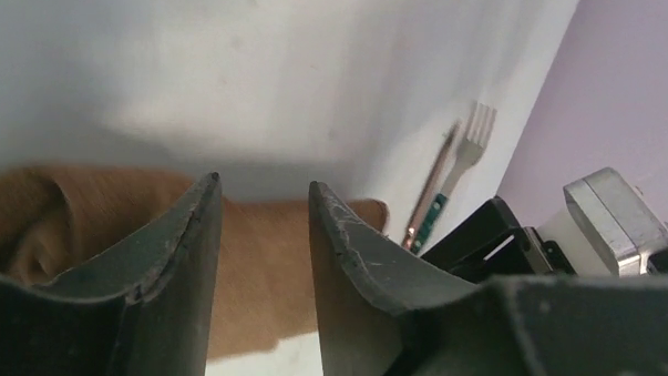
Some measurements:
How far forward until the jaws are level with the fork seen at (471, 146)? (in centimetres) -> 20.5
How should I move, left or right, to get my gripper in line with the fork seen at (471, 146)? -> right
